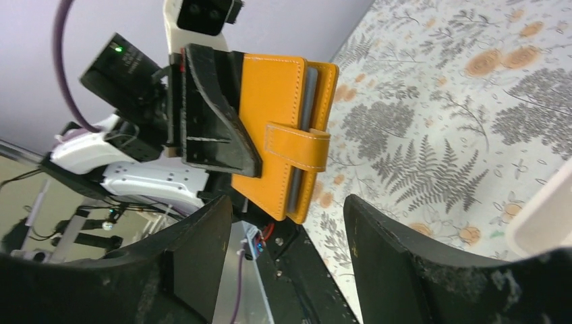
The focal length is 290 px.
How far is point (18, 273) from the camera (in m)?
0.037
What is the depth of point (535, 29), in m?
0.330
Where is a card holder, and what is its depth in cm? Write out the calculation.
Position in the image: (291, 148)
Opposite edges: (271, 215), (292, 56)
Apparent size = √((292 - 271)² + (215 - 56)²) = 160 px
True size ≈ 10.2 cm
Distance from the camera = focal length · true size / apparent size = 290 · 10.2 / 160 = 18.5 cm
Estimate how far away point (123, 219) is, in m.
1.313
